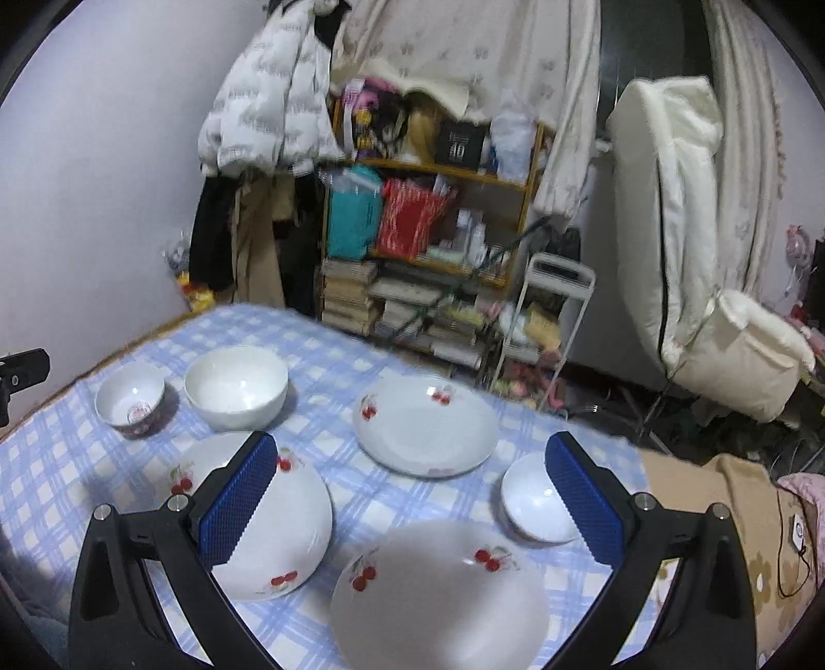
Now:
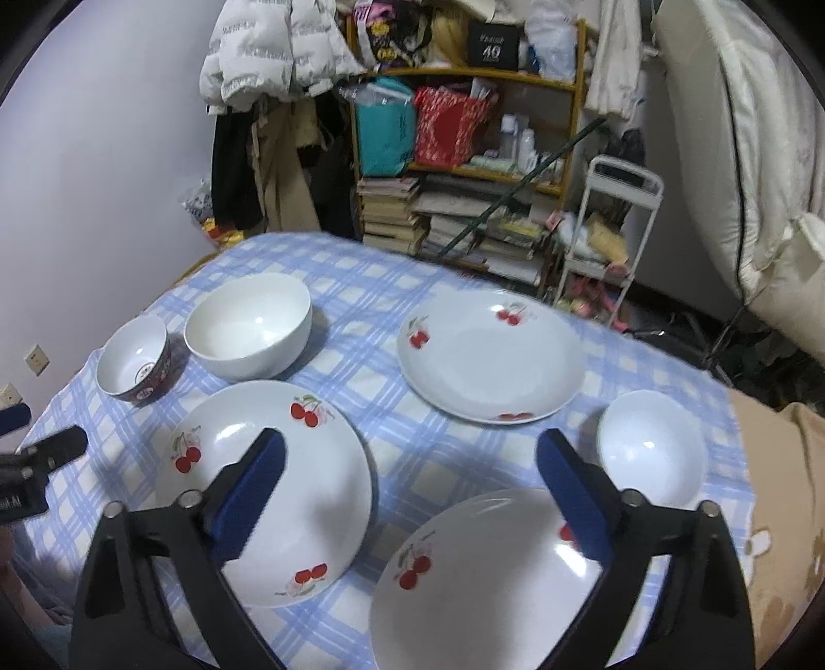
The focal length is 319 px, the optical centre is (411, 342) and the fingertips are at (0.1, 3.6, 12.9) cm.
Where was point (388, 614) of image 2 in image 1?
[345, 610]
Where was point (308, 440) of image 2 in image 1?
[283, 480]
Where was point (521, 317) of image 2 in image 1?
[451, 399]
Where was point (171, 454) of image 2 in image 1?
[168, 481]
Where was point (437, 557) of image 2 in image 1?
[380, 569]
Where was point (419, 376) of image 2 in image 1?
[368, 439]
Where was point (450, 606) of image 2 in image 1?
[392, 607]
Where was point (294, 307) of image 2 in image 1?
[273, 378]
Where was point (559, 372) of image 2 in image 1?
[477, 440]
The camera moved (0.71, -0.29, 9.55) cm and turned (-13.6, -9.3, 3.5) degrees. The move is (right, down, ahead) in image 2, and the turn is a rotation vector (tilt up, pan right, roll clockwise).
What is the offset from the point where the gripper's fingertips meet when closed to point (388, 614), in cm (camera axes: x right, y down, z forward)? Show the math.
Match in image 1: (345, 610)
Lens distortion: too large to triangulate
Estimated depth ≈ 14.8 cm
Right of the camera ≈ -1.5 cm
Down from the camera ≈ 17.4 cm
Offset = (right, down, depth) - fingertips = (-1.5, 17.4, 14.8) - (0.1, 3.6, 12.9) = (-1.6, 13.8, 1.9) cm
Would the fingertips close on that exact spot? no
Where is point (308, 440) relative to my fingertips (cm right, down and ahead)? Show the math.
Match in image 1: (283, 480)
Lens distortion: too large to triangulate
Estimated depth ≈ 24.9 cm
Right of the camera ≈ -8.7 cm
Down from the camera ≈ 8.3 cm
Offset = (right, down, depth) - fingertips = (-8.7, 8.3, 24.9) - (0.1, 3.6, 12.9) = (-8.8, 4.7, 12.0) cm
Would the fingertips close on that exact spot? no
